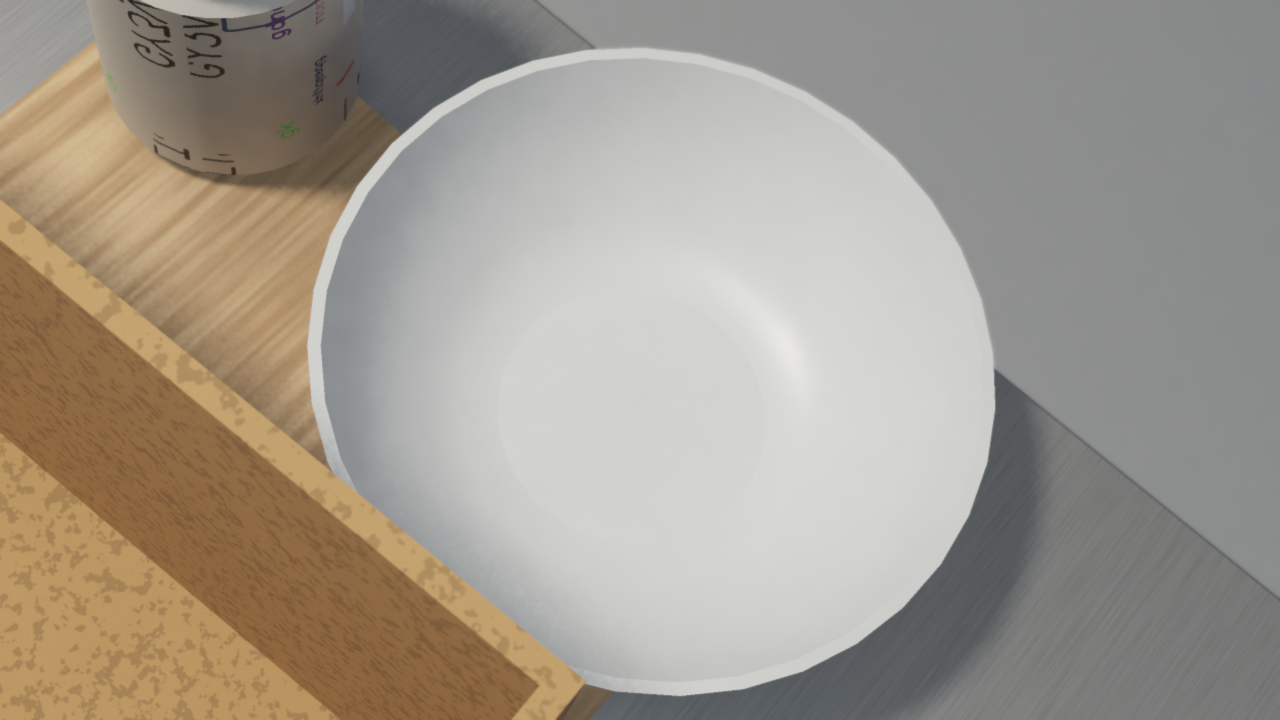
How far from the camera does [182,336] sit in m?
0.471

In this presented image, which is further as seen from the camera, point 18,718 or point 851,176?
point 851,176

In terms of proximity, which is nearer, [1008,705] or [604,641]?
[604,641]

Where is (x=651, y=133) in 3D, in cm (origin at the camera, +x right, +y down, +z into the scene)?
(0.3, -5.9, 48.0)

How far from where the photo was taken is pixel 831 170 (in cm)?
47.5

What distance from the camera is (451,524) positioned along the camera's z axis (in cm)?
44.6

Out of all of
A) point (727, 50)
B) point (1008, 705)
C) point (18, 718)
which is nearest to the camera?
point (18, 718)

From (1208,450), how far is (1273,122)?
339 mm

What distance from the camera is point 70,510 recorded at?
0.449 metres

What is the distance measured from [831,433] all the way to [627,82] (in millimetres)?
105

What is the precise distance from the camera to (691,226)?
491mm

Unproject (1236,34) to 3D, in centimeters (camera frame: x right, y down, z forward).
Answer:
(55.7, -30.4, 170.8)

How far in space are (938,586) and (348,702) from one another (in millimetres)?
159

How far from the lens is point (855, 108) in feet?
5.298

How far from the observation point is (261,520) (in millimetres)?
327

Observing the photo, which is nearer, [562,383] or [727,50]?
[562,383]

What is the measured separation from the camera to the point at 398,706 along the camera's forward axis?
376 millimetres

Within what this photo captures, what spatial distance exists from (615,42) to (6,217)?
1332mm

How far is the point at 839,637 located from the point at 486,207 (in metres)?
0.145

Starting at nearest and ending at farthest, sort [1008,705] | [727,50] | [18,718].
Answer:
[18,718] < [1008,705] < [727,50]

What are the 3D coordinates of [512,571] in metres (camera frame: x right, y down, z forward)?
(-0.031, 0.052, 0.447)

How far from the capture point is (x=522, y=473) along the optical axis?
467 mm

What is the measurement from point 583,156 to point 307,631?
158mm
